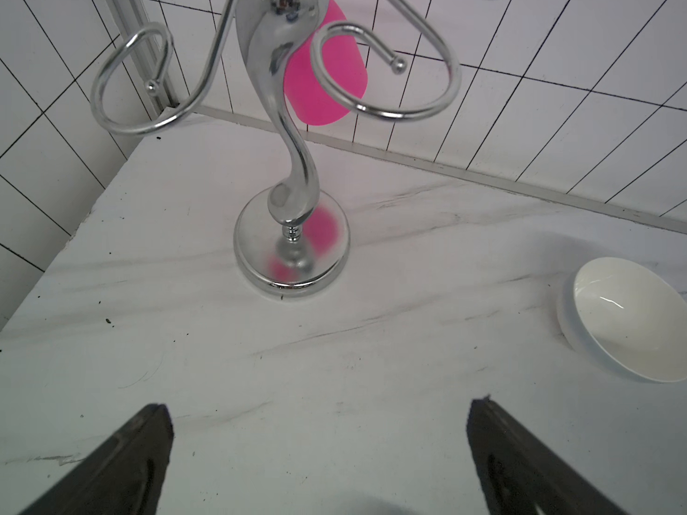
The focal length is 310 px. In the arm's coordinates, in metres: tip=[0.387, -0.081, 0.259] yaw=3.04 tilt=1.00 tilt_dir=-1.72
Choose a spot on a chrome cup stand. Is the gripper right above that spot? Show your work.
Chrome cup stand: at (292, 232)
Where the gripper would land: (291, 427)
Offset right in the image ≈ -0.002 m
Offset up in the image ≈ 0.185 m
Image right, in the arm's axes = (cos(yaw), sin(yaw)) = (cos(3.04), sin(3.04)) = (-0.995, 0.101)
Image up, in the arm's axes = (-sin(yaw), cos(yaw)) = (-0.101, -0.995)
Move = offset right · image right + offset up · image up = -0.002 · (-0.995, 0.101) + 0.185 · (-0.101, -0.995) = (-0.017, -0.184) m
Goal = tip + move = (0.387, -0.081) + (-0.017, -0.184) = (0.370, -0.265) m
Length of the move = √((-0.017)² + (-0.184)²) = 0.185 m
Lined up (within 0.02 m)? 0.185 ≥ 0.02, so no
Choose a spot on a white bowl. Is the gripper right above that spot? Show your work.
White bowl: at (628, 323)
Where the gripper would land: (291, 427)
Offset right in the image ≈ 0.375 m
Offset up in the image ≈ 0.091 m
Image right, in the arm's axes = (cos(yaw), sin(yaw)) = (cos(3.04), sin(3.04)) = (-0.995, 0.101)
Image up, in the arm's axes = (-sin(yaw), cos(yaw)) = (-0.101, -0.995)
Move = offset right · image right + offset up · image up = 0.375 · (-0.995, 0.101) + 0.091 · (-0.101, -0.995) = (-0.382, -0.053) m
Goal = tip + move = (0.387, -0.081) + (-0.382, -0.053) = (0.005, -0.134) m
Length of the move = √((-0.382)² + (-0.053)²) = 0.386 m
Lined up (within 0.02 m)? 0.386 ≥ 0.02, so no
